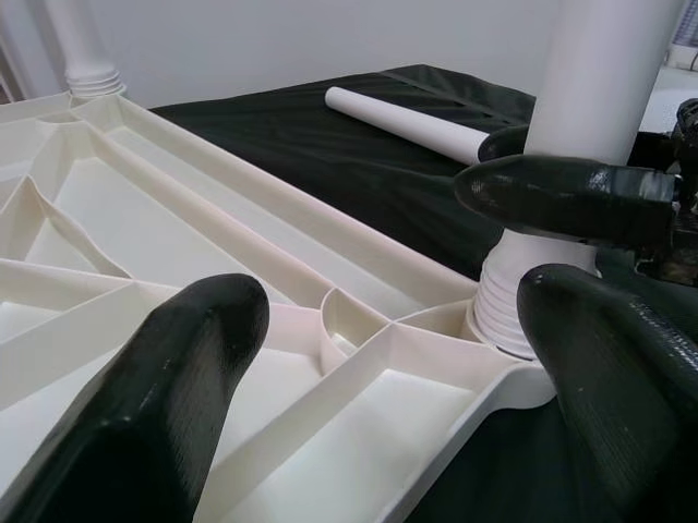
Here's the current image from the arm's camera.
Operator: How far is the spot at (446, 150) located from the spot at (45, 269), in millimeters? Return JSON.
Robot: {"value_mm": 311}
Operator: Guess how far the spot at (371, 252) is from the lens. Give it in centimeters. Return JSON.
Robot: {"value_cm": 25}
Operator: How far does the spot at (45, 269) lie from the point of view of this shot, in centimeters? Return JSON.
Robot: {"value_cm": 21}
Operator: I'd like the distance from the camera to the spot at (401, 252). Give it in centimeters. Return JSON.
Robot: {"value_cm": 24}
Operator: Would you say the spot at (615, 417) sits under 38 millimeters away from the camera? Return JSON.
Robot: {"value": false}
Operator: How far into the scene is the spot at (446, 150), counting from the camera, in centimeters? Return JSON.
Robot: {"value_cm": 39}
